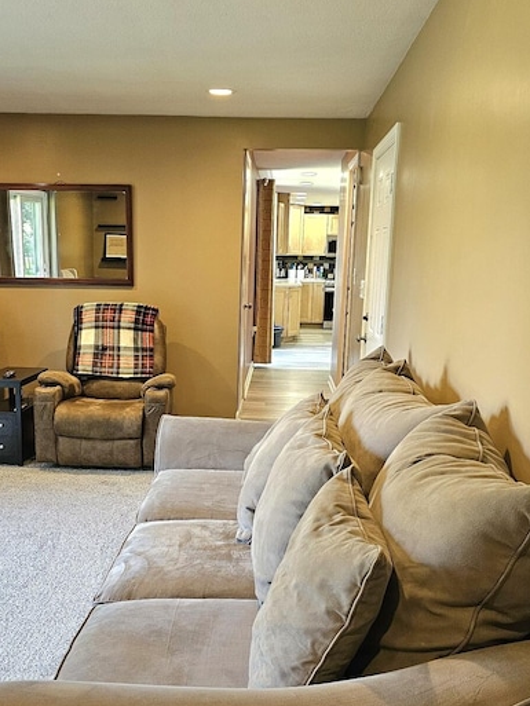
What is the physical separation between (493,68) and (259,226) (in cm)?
719

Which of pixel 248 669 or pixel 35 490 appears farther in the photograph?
pixel 35 490

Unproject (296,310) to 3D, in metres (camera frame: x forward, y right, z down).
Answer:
(12.79, 0.54, -0.72)

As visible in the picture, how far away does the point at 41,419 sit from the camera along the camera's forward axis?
4.71 metres

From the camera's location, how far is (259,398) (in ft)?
24.0

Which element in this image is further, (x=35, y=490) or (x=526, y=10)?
(x=35, y=490)

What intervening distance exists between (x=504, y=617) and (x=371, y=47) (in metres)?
3.04

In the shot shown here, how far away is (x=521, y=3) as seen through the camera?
1.87 metres

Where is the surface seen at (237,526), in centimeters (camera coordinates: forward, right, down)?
(234, -9, 58)

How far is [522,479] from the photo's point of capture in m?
1.64

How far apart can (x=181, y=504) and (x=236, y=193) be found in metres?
3.48

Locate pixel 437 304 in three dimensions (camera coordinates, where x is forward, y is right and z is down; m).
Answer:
(2.70, 0.63, -0.17)

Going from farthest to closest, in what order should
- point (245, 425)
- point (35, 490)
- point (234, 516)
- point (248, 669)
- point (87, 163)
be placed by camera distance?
1. point (87, 163)
2. point (35, 490)
3. point (245, 425)
4. point (234, 516)
5. point (248, 669)

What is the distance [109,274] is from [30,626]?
3.46 meters

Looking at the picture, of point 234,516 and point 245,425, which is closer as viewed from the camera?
point 234,516

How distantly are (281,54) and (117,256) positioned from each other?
7.60 ft

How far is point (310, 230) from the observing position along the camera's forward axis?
14415 mm

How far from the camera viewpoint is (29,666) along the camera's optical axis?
7.49ft

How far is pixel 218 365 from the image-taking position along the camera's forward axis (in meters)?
5.68

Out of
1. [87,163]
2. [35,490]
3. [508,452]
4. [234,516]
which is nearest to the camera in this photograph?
[508,452]

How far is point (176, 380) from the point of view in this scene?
563 centimetres

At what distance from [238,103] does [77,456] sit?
8.50ft

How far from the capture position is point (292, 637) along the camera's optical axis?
1.24 metres
